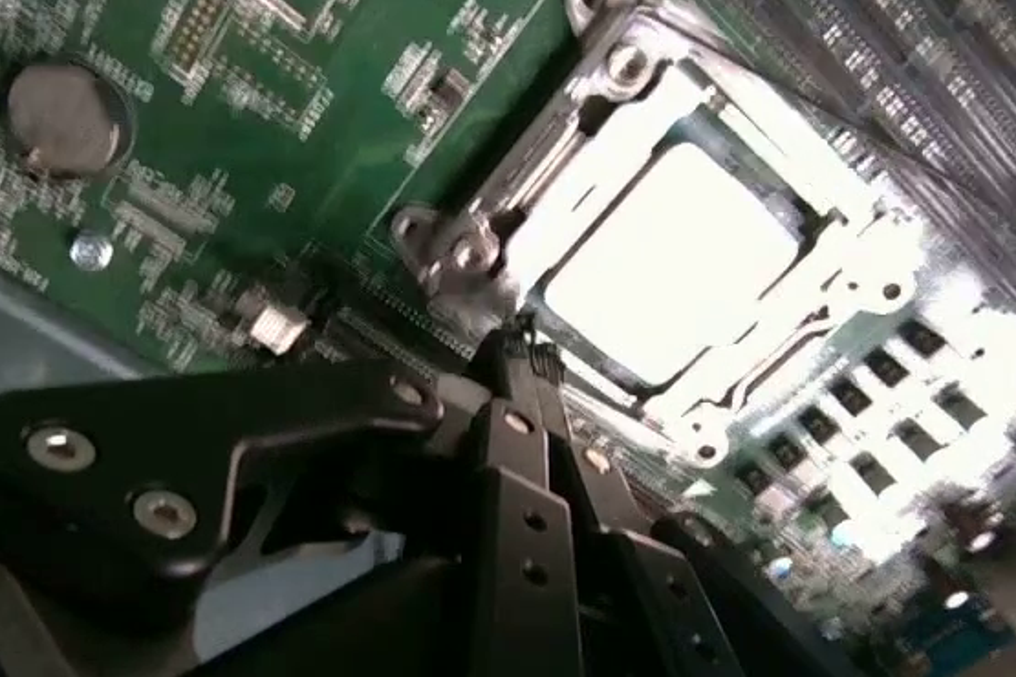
Query: What's the chip's width (centimeters)? Number only.
Result: 4.4
Query: What's the distance from my viewpoint to the metal cover (centimeters)? Number only.
Result: 14.5
Query: What distance is the green circuit board from the camera at (centimeters)? Number only.
Result: 14.4
Query: What depth does the camera see the chip at (centimeters)? Number only.
Result: 15.1
